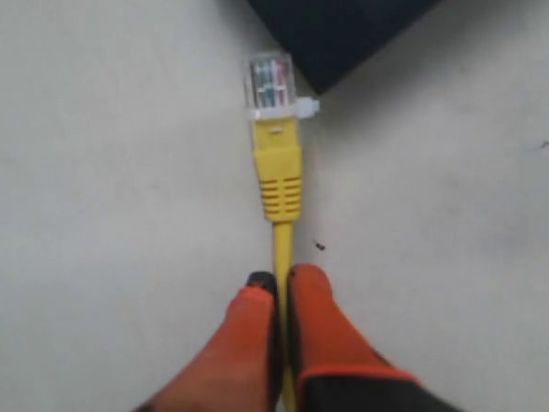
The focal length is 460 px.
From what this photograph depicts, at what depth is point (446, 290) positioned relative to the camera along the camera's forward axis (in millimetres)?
152

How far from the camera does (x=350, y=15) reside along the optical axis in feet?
0.363

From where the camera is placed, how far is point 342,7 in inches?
4.35

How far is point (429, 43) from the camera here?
0.132 m

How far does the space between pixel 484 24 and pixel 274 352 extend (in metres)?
0.106

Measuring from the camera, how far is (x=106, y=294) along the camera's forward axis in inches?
6.70

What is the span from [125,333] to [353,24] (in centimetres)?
13.3

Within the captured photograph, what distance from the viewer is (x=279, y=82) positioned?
0.107 m

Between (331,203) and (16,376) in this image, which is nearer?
(331,203)

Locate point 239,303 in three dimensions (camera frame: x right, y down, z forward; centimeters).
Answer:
(-0.8, 2.1, 9.9)

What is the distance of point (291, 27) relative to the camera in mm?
115

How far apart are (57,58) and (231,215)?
3.00 inches

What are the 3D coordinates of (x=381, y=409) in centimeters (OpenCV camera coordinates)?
(1.4, 2.6, 6.1)

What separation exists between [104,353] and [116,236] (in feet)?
0.155

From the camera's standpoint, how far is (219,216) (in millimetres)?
156

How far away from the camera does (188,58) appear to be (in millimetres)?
143

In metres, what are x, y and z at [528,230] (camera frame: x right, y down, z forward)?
(0.079, 0.008, 0.143)

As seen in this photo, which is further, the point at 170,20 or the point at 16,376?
the point at 16,376

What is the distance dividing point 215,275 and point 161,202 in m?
0.031

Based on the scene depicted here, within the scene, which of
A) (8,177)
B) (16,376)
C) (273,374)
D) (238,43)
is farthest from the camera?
(16,376)

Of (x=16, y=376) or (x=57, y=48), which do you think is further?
(x=16, y=376)

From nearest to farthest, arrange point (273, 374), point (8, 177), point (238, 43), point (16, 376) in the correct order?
1. point (273, 374)
2. point (238, 43)
3. point (8, 177)
4. point (16, 376)

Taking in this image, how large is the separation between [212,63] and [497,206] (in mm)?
99
